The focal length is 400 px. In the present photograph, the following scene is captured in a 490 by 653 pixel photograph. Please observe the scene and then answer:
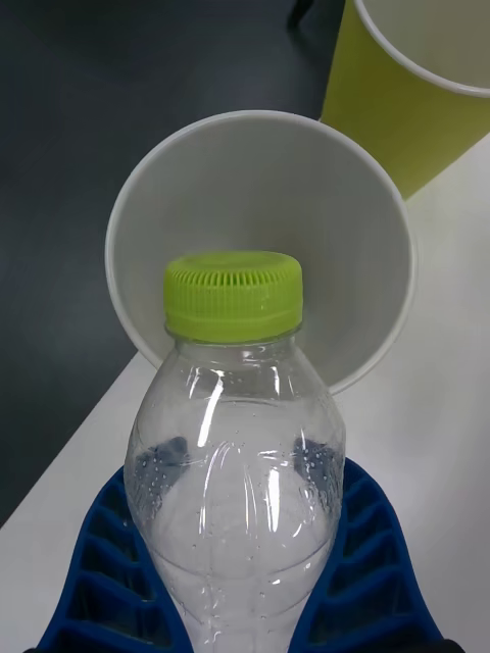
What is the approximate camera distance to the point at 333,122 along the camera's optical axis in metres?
0.430

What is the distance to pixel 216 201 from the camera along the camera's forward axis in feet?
1.208

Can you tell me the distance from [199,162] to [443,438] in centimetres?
41.3

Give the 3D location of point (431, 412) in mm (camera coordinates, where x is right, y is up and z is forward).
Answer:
(227, -102, 482)

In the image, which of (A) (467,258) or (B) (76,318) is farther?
(B) (76,318)

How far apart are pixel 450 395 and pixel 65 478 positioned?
460 millimetres

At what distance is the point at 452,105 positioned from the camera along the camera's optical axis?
1.022 ft

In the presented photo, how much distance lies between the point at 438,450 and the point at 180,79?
56.70 inches

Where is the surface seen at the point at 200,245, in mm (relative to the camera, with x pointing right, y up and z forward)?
(-45, 88, 422)

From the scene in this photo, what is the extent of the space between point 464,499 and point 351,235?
0.350 m

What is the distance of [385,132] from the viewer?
37.1 cm

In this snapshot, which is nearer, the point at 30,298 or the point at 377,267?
the point at 377,267

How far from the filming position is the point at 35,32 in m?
1.396

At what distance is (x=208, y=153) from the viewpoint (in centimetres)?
30.2

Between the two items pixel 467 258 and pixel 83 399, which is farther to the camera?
pixel 83 399

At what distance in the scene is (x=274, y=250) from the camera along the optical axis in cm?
47.1

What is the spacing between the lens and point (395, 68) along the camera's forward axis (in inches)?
11.96

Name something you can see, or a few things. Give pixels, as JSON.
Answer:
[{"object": "plastic bottle", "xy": [238, 450]}]
